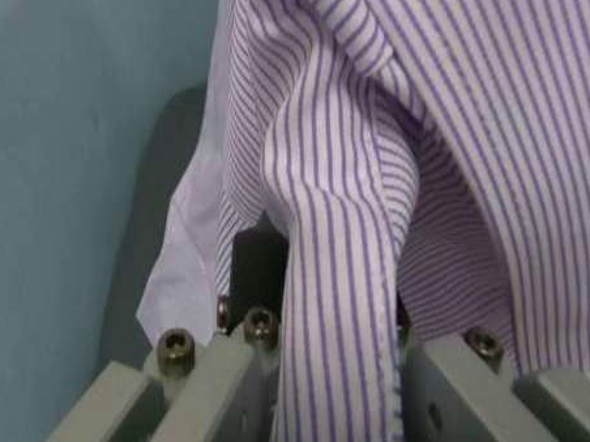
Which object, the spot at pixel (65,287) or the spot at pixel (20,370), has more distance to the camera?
the spot at pixel (65,287)

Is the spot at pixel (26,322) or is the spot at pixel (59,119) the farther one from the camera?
the spot at pixel (59,119)

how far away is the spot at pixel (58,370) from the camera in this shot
~60.3 centimeters

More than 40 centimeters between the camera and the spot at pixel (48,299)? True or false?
true

